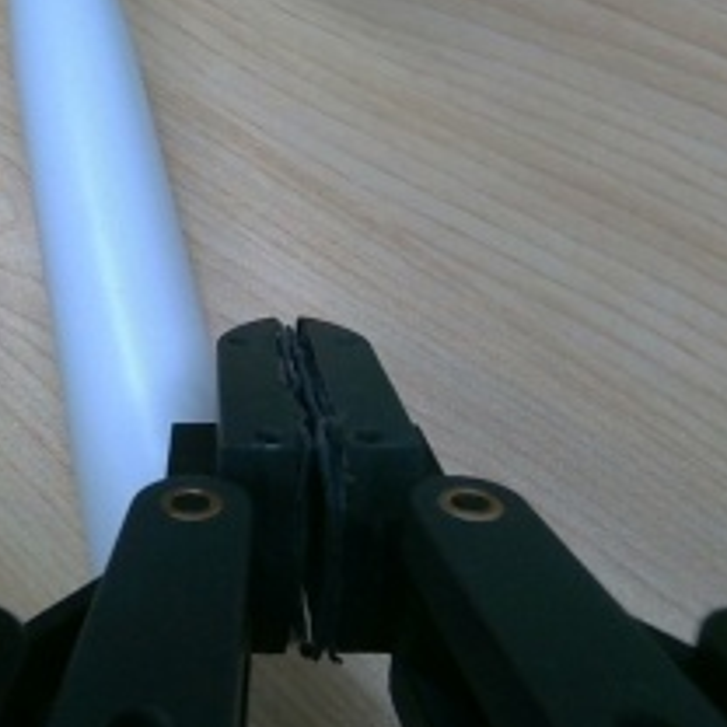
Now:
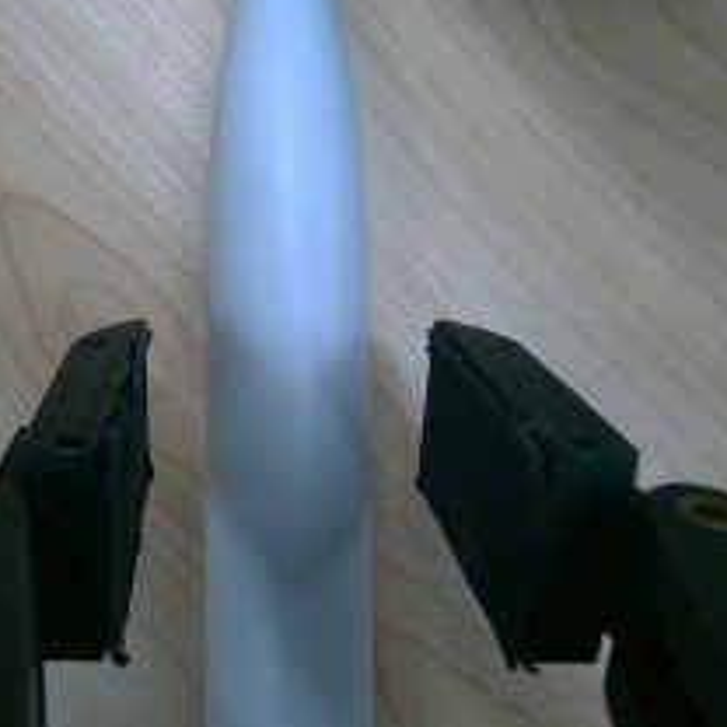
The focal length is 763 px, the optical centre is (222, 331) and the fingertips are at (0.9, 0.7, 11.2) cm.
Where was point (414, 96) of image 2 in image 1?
[185, 3]
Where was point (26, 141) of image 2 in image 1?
out of view
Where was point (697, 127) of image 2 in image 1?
out of view
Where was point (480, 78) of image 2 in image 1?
out of view
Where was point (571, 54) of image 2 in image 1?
out of view
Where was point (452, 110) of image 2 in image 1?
[215, 6]
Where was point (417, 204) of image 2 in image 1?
[198, 64]
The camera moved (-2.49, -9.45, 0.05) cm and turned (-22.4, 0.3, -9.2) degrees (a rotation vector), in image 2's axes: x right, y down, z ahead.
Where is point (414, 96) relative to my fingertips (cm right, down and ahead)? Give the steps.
Match in image 1: (185, 3)
Lens distortion: small
Without the rotation = (185, 3) rotated by (22.4, -0.3, 9.2) degrees = (268, -451)
Disparity in y = -451 - 96 = -547 px
Pixels from centre = -451 - 331 = -782 px
Depth = (focal length * move down - pixels from centre * move ahead) / disparity = (763 * (-9.45) - (-782) * 0.05) / (-547) = (-7210.35 - (-39.1)) / (-547) = -7171.25 / (-547) = 13.1 cm
Right of the camera = (x - centre x) * depth / focal length = (414 - 222) * 13.1 / 763 = 3.3 cm
Down from the camera = (y - centre y) * depth / focal length = (96 - 331) * 13.1 / 763 = -4.0 cm
Offset = (right, down, depth) - fingertips = (3.3, -4.0, 13.1) - (0.9, 0.7, 11.2) = (2.4, -4.7, 1.9) cm
Between the fingers? no
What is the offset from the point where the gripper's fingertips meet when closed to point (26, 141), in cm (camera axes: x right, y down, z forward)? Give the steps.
Match in image 1: out of view, so can't triangulate
Estimated depth ~ 13.3 cm
Right of the camera = (x - centre x) * depth / focal length = (26 - 222) * 13.3 / 763 = -3.4 cm
Down from the camera = (y - centre y) * depth / focal length = (141 - 331) * 13.3 / 763 = -3.3 cm
Offset = (right, down, depth) - fingertips = (-3.4, -3.3, 13.3) - (0.9, 0.7, 11.2) = (-4.3, -4.0, 2.1) cm
Between the fingers? no
